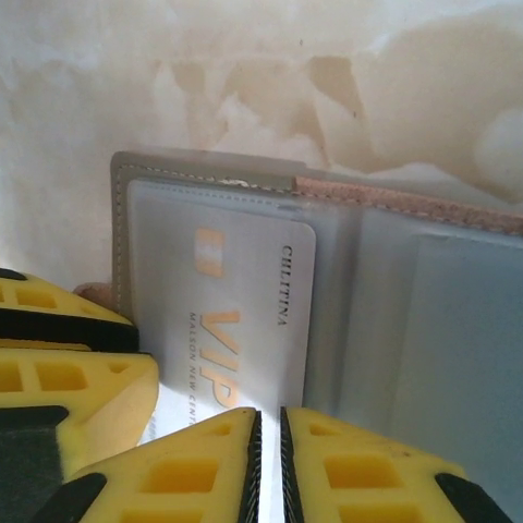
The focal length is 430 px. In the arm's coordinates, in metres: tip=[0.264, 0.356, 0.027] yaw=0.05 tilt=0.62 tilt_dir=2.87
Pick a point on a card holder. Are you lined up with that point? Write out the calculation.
Card holder: at (463, 329)
Where the gripper would land if lowered vertically: (289, 412)
Offset right in the picture: about 0.033 m
Offset up in the picture: about 0.027 m
Picture right, in the arm's axes = (cos(yaw), sin(yaw)) = (cos(0.05), sin(0.05)) = (0.999, 0.050)
Picture up, in the arm's axes = (-sin(yaw), cos(yaw)) = (-0.050, 0.999)
Move = offset right * picture right + offset up * picture up = 0.033 * (0.999, 0.050) + 0.027 * (-0.050, 0.999) = (0.032, 0.029) m
Target = tip + move = (0.264, 0.356) + (0.032, 0.029) = (0.296, 0.385) m
Distance to move = sqrt(0.032^2 + 0.029^2) = 0.043 m
Lined up (within 0.02 m)? 0.043 >= 0.02, so no
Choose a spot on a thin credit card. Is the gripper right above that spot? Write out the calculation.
Thin credit card: at (221, 277)
Where the gripper would land if lowered vertically: (289, 412)
Offset right in the picture: about -0.020 m
Offset up in the picture: about 0.029 m
Picture right, in the arm's axes = (cos(yaw), sin(yaw)) = (cos(0.05), sin(0.05)) = (0.999, 0.050)
Picture up, in the arm's axes = (-sin(yaw), cos(yaw)) = (-0.050, 0.999)
Move = offset right * picture right + offset up * picture up = -0.020 * (0.999, 0.050) + 0.029 * (-0.050, 0.999) = (-0.021, 0.028) m
Target = tip + move = (0.264, 0.356) + (-0.021, 0.028) = (0.243, 0.384) m
Distance to move = sqrt((-0.021)^2 + 0.028^2) = 0.035 m
Lined up (within 0.02 m)? 0.035 >= 0.02, so no
